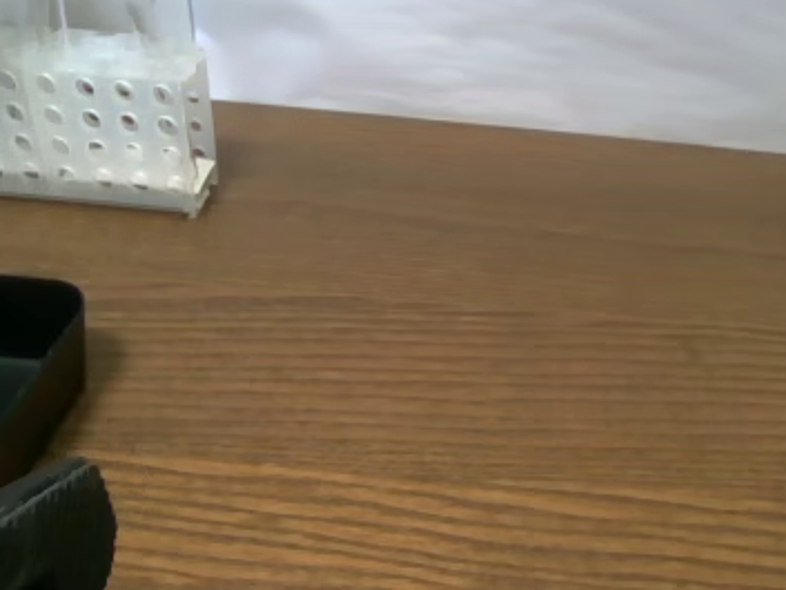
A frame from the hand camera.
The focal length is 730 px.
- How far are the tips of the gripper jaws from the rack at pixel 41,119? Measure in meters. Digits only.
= 0.428
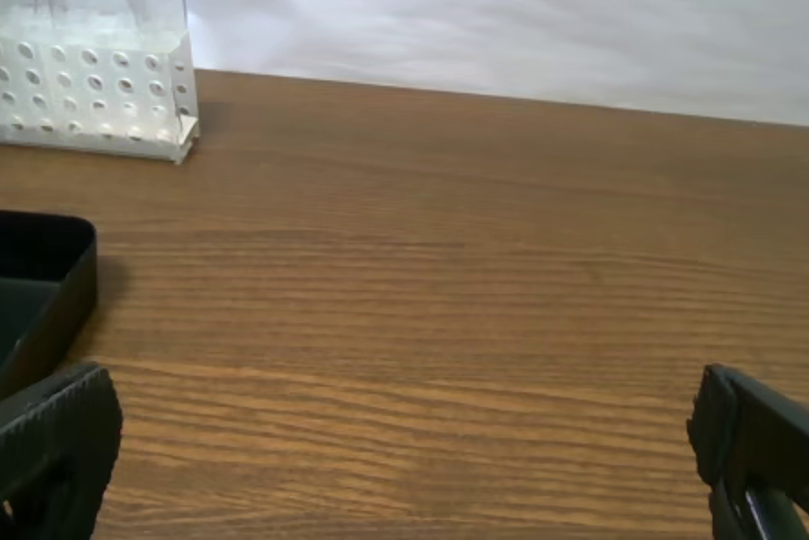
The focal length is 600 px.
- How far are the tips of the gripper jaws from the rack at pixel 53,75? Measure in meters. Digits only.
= 0.429
